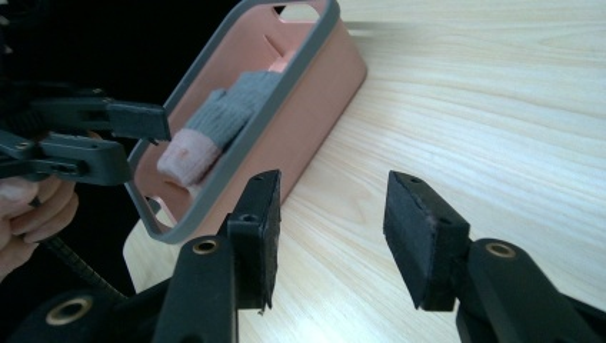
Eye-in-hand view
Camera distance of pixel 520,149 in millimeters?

206 millimeters

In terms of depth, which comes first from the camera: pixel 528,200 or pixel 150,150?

Pixel 528,200

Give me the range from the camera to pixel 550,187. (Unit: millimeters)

186 millimeters

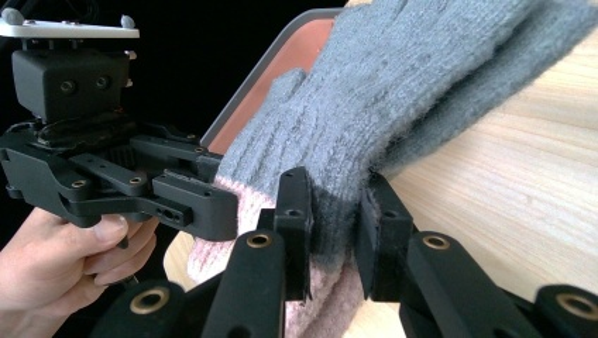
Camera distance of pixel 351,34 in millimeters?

132 millimeters

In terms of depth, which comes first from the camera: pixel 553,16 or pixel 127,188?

Pixel 553,16

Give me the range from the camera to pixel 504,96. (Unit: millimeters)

79 millimeters

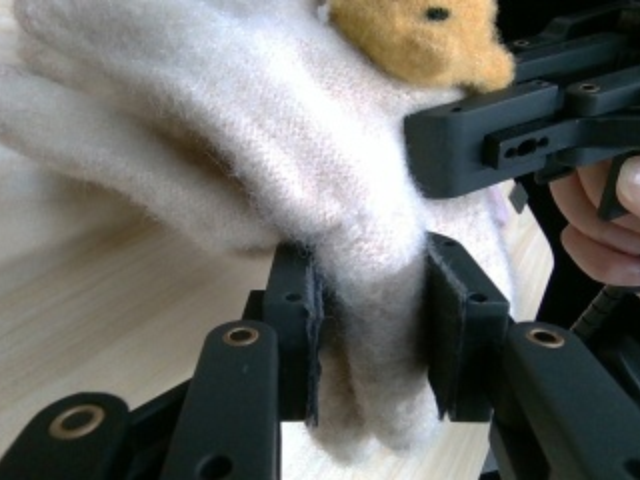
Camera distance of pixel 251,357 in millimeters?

62 millimeters

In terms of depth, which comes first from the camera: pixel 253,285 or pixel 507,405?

Pixel 507,405

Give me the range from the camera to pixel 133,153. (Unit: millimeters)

86 millimeters

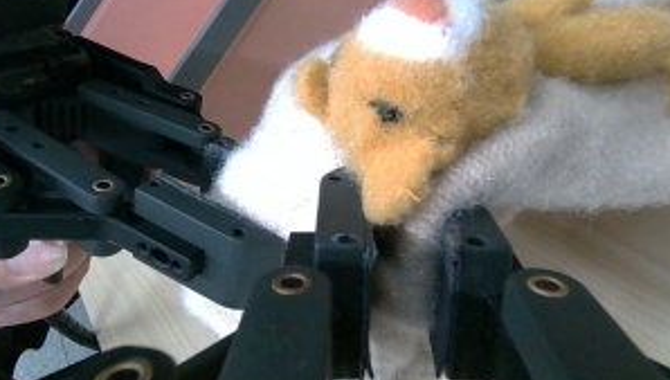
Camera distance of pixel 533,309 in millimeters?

63 millimeters

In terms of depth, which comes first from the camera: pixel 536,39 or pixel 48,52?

Pixel 536,39

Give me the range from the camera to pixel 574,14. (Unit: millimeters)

105 millimeters

